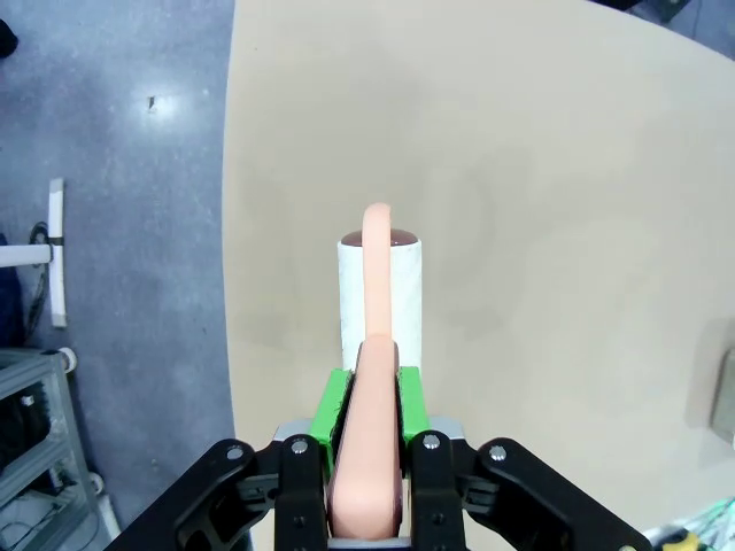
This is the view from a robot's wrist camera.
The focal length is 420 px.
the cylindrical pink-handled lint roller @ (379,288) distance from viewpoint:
176 mm
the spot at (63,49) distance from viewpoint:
1071 mm
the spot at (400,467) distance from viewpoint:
115 mm
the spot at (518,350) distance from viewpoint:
335 mm
